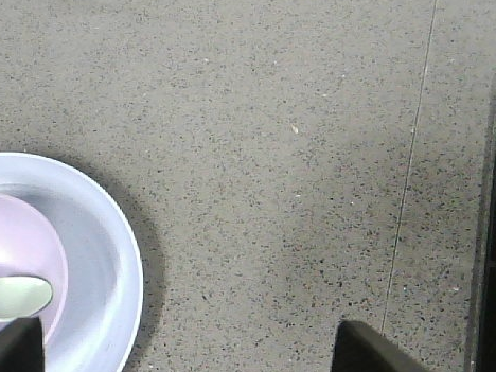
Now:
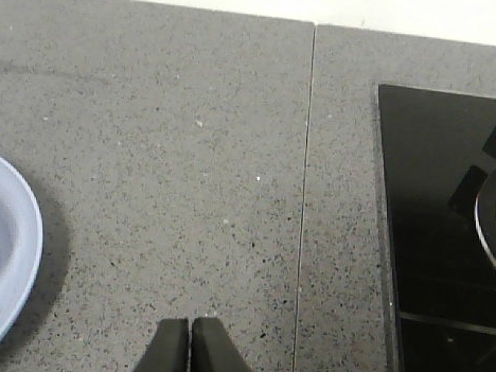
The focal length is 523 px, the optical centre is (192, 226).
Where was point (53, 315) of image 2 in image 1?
[152, 348]
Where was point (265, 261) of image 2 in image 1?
[351, 304]
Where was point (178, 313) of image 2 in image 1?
[264, 355]
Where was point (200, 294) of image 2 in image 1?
[285, 337]
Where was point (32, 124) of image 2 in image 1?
[127, 126]
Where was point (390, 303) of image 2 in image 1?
[471, 362]
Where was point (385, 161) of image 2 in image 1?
[493, 188]
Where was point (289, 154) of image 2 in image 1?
[389, 172]
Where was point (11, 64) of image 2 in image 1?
[104, 45]
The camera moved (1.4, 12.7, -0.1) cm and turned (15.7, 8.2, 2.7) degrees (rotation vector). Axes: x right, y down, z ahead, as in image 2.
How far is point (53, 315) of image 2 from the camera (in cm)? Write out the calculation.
Same point in image 1: (152, 348)
Lens distortion: small
Without the rotation = (152, 348) rotated by (-15.7, -8.2, -2.7) degrees = (76, 523)
Parallax in y = 523 − 315 = 208 px
Pixels from centre = 523 − 226 = 297 px
Depth = (focal length × move down − pixels from centre × move ahead) ÷ parallax = (523 × 12.7 − 297 × (-0.1)) ÷ 208 = (6642.1 − (-29.7)) ÷ 208 = 6671.8 ÷ 208 = 32.1 cm
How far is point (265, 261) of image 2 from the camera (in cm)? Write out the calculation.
Same point in image 1: (351, 304)
Lens distortion: small
Without the rotation = (351, 304) rotated by (-15.7, -8.2, -2.7) degrees = (288, 449)
Parallax in y = 449 − 261 = 188 px
Pixels from centre = 449 − 226 = 223 px
Depth = (focal length × move down − pixels from centre × move ahead) ÷ parallax = (523 × 12.7 − 223 × (-0.1)) ÷ 188 = (6642.1 − (-22.3)) ÷ 188 = 6664.4 ÷ 188 = 35.4 cm
